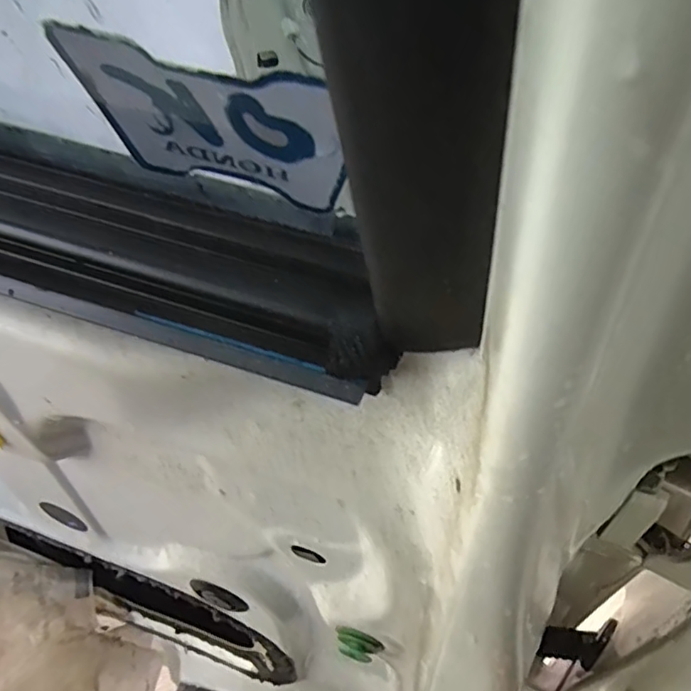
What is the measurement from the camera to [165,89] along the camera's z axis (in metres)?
0.095

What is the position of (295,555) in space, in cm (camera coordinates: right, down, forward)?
(-1.8, 7.4, 19.3)

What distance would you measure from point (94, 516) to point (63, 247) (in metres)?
0.182

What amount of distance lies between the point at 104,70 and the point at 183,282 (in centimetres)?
4.0

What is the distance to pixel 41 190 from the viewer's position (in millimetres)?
121

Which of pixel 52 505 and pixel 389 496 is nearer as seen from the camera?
pixel 389 496

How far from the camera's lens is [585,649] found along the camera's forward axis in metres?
0.402

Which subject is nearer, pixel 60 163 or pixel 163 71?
pixel 163 71

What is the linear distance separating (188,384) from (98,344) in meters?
0.023

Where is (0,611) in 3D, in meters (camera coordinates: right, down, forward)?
(-0.266, 0.205, 0.423)

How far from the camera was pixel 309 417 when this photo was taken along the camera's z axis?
13.3 cm

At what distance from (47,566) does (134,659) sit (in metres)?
0.101

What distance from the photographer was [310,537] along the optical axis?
0.177 metres

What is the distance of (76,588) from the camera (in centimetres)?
43.0

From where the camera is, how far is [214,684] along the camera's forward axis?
42.0 centimetres

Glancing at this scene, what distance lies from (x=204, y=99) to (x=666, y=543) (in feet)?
0.857

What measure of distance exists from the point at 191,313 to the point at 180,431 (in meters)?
0.039

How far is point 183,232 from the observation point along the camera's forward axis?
0.116m

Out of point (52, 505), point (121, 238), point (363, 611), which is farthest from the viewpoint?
point (52, 505)

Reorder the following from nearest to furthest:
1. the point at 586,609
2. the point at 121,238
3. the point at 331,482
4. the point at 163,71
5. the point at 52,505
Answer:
the point at 163,71 → the point at 121,238 → the point at 331,482 → the point at 52,505 → the point at 586,609

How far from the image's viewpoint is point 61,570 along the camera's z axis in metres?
0.441

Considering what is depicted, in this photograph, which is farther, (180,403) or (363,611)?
(363,611)

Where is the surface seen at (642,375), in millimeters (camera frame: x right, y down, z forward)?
(55, 6, 103)
